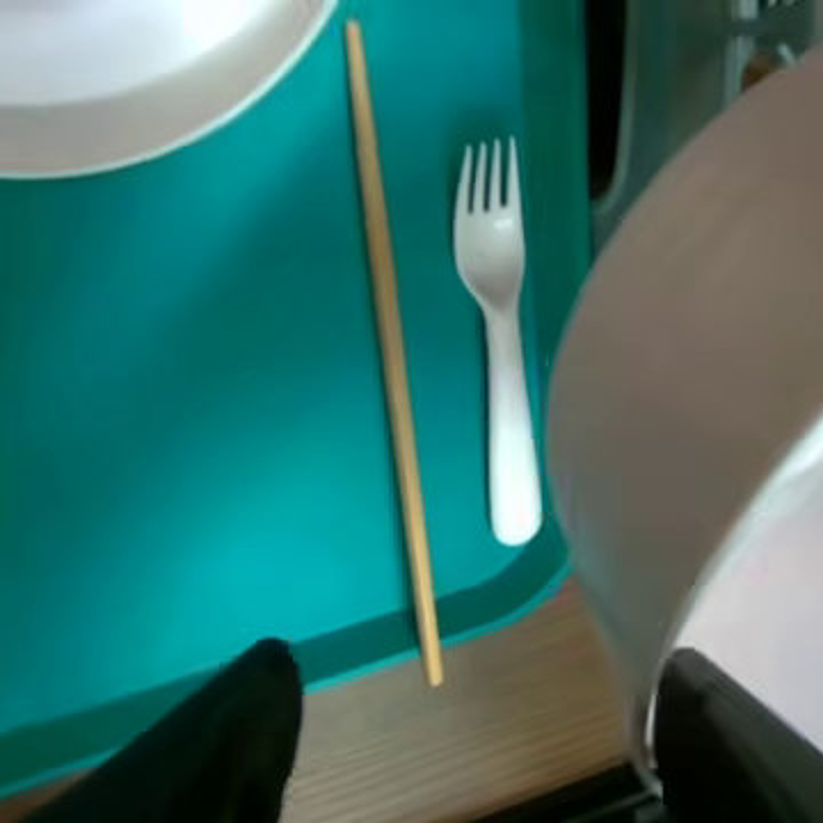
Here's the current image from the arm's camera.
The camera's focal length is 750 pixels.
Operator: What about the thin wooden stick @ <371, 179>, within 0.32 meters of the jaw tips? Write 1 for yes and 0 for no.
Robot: 1
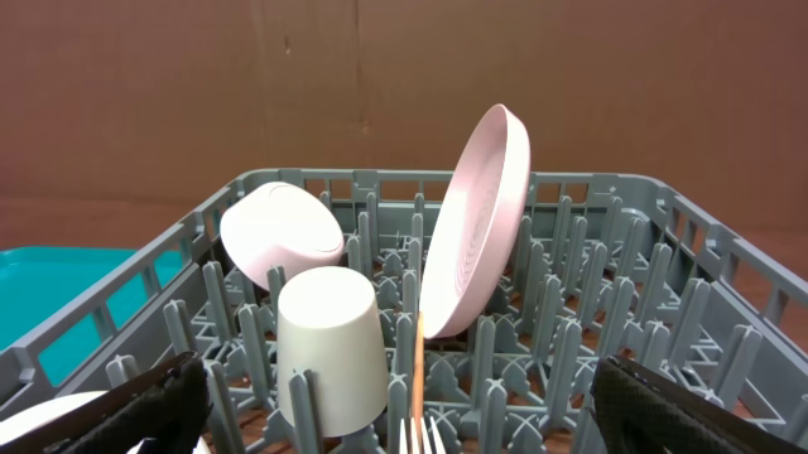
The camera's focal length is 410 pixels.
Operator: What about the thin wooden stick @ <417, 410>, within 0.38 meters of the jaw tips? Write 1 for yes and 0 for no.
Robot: 1
